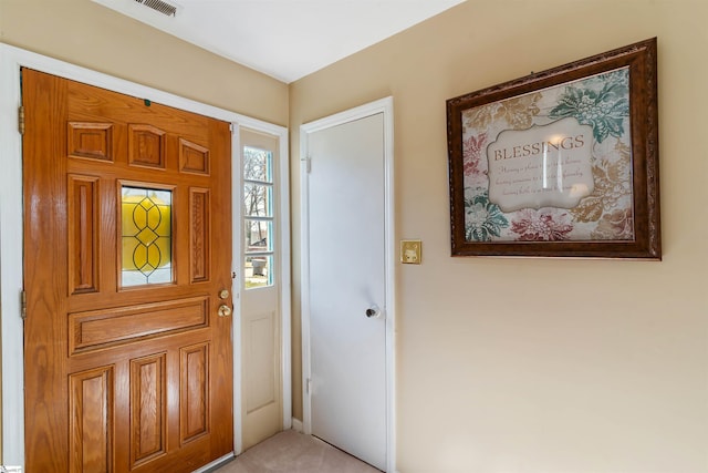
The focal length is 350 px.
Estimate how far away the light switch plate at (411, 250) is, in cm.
183.4
